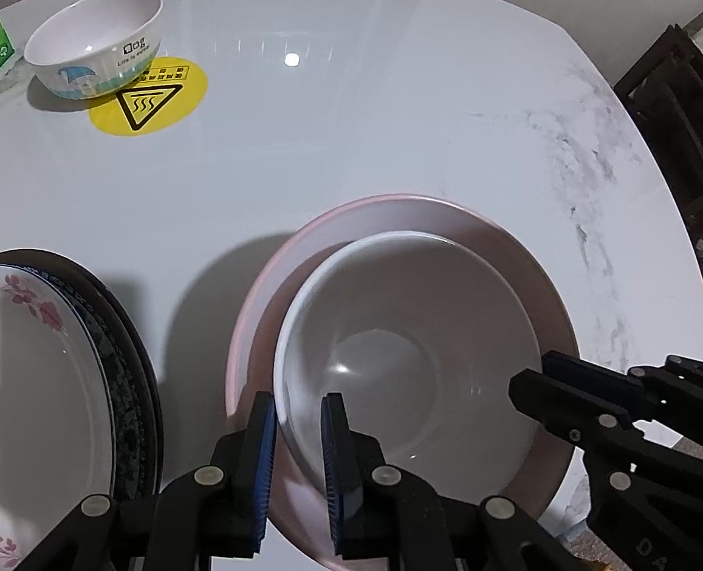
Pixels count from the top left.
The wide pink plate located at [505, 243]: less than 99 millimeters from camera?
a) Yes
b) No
b
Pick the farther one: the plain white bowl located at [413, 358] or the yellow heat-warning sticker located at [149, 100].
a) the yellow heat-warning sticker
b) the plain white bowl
a
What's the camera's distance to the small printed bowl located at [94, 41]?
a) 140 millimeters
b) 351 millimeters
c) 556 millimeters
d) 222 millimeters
d
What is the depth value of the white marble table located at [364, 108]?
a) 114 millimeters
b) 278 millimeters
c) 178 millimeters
b
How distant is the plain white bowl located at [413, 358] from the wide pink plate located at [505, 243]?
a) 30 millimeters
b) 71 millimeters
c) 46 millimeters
b
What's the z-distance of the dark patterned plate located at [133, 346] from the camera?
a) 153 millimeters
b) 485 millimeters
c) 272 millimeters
a
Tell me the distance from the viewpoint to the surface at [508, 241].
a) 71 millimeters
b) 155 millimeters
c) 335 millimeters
b
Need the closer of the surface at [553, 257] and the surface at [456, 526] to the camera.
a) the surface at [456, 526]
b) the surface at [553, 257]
a
